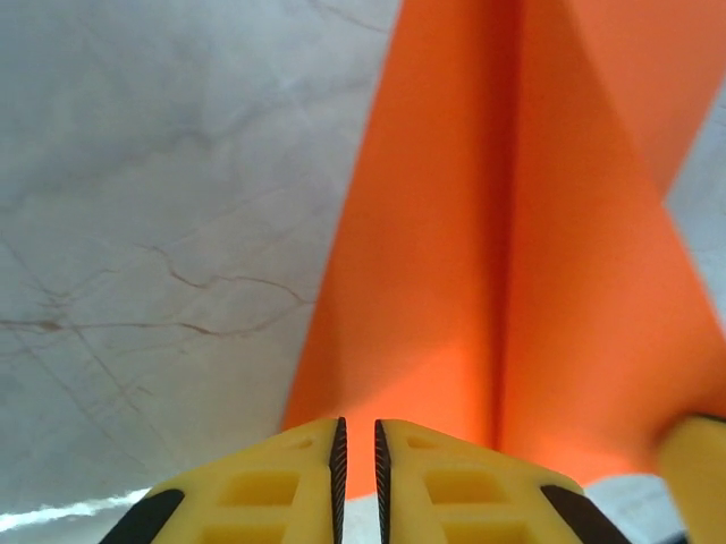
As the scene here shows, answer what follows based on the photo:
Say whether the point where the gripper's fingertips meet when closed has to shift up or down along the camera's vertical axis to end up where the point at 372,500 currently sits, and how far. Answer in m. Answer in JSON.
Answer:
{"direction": "down", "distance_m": 0.026}

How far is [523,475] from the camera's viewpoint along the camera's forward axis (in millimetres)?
66

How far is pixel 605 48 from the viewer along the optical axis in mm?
99

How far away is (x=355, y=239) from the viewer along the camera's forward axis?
0.284ft

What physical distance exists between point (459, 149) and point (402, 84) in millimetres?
19

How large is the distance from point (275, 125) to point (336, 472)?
59 millimetres

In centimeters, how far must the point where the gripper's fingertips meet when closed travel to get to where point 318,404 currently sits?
1.2

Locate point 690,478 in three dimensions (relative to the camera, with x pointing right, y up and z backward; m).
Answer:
(0.069, -0.043, -0.092)

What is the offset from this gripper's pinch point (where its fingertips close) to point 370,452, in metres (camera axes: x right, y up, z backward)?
(0.003, -0.010, -0.018)

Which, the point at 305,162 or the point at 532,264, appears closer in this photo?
the point at 305,162

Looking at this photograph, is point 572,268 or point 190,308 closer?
point 190,308

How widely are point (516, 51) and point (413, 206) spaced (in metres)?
0.037

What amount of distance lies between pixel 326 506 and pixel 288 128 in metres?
0.057

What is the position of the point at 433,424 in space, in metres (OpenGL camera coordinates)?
(0.021, -0.040, -0.118)

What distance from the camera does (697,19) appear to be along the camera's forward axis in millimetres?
109

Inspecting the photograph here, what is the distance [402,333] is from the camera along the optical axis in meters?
0.101

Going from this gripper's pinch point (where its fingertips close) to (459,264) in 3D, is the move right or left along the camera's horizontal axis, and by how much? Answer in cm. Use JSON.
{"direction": "right", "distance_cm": 2.3}

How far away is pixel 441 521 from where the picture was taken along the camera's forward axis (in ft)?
0.184

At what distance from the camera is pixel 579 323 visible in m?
0.105

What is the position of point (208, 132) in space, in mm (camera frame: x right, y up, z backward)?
(-23, 22, -67)

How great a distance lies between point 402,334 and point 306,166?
45 mm

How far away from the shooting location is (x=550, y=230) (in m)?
0.102

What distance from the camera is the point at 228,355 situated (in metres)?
0.083

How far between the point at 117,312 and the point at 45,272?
0.038ft

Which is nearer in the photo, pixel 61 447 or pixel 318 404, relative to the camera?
pixel 61 447
